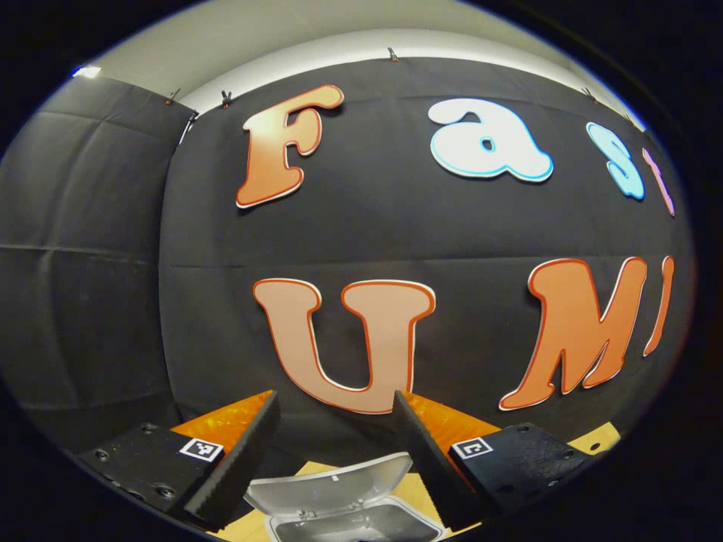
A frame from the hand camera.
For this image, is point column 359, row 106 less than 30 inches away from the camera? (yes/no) Yes.
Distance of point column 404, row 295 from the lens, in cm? Close to 38.4 centimetres.
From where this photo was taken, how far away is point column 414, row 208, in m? I'd estimate 0.403 metres.
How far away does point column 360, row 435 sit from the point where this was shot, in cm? Point column 360, row 435 sits about 44.6 centimetres away.
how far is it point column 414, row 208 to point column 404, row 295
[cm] Just about 17.0 centimetres.
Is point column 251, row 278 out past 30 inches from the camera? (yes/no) No.
